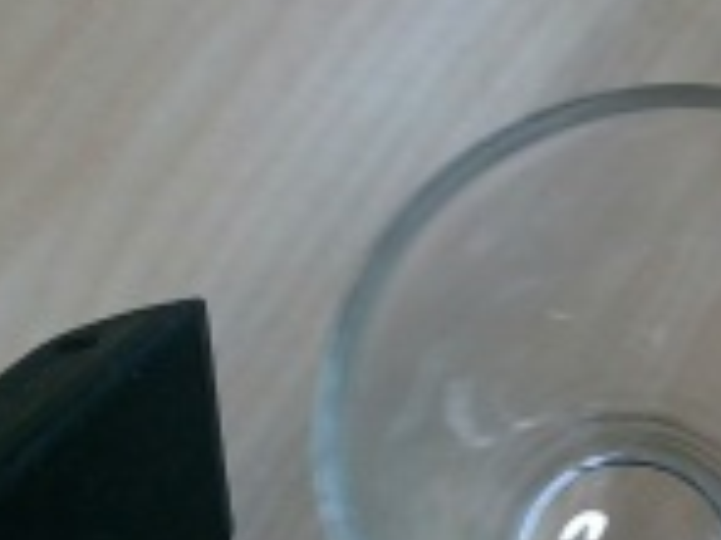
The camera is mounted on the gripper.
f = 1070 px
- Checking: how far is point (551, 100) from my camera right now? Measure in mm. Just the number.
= 225
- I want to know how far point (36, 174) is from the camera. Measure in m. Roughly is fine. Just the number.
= 0.24
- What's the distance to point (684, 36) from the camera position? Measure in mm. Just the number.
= 226
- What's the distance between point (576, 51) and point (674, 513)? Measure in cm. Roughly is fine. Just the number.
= 10
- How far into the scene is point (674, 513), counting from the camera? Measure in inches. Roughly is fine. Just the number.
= 7
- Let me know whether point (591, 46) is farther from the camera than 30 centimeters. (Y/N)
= N
